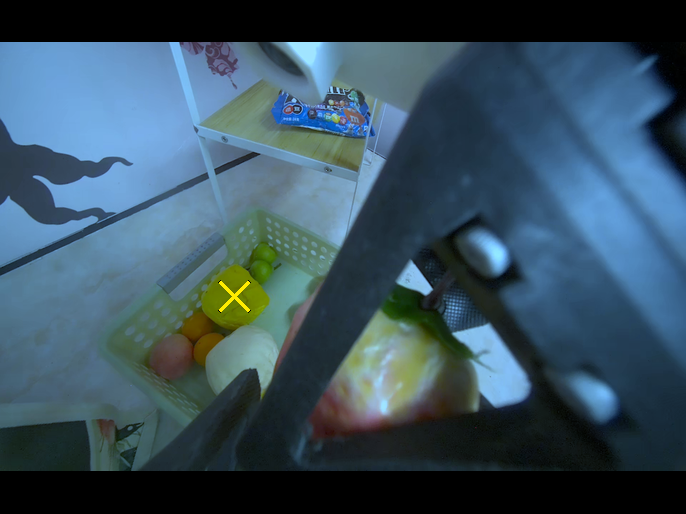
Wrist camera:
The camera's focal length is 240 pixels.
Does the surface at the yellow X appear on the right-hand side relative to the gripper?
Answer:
Nope
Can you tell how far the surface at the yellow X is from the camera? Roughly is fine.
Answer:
11 inches
